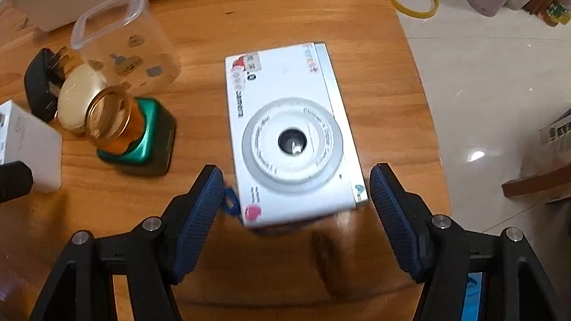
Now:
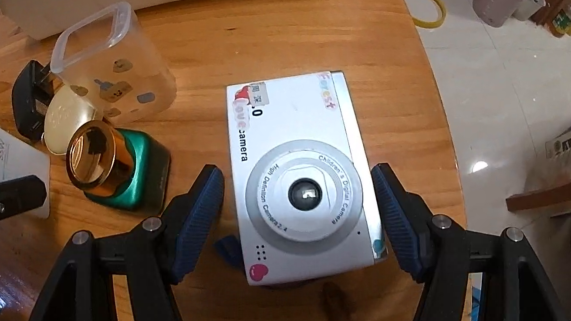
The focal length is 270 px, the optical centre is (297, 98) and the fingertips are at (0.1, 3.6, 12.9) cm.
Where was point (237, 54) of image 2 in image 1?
[234, 33]
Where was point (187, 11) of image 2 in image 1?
out of view
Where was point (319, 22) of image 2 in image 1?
[306, 5]
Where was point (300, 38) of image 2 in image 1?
[290, 19]
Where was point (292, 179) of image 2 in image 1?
[281, 128]
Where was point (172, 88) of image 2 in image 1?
[177, 64]
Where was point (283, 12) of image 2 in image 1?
out of view
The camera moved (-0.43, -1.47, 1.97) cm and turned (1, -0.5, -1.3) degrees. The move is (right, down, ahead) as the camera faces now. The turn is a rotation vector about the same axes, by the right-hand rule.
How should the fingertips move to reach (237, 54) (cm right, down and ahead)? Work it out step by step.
Match in image 1: (234, 33)
Lens distortion: too large to triangulate
Estimated depth ≈ 15.3 cm
Right of the camera = (x - centre x) · depth / focal length = (237 - 297) · 15.3 / 270 = -3.4 cm
Down from the camera = (y - centre y) · depth / focal length = (54 - 98) · 15.3 / 270 = -2.5 cm
From the fingertips = (right, down, depth) - fingertips = (-3.4, -2.5, 15.3) - (0.1, 3.6, 12.9) = (-3.5, -6.1, 2.4) cm
Between the fingers? no
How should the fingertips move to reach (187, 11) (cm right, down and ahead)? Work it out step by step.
Match in image 1: out of view, so can't triangulate
Estimated depth ≈ 17.1 cm
Right of the camera ≈ -7.7 cm
Down from the camera ≈ -6.2 cm
From the fingertips = (right, down, depth) - fingertips = (-7.7, -6.2, 17.1) - (0.1, 3.6, 12.9) = (-7.8, -9.8, 4.2) cm
Between the fingers? no
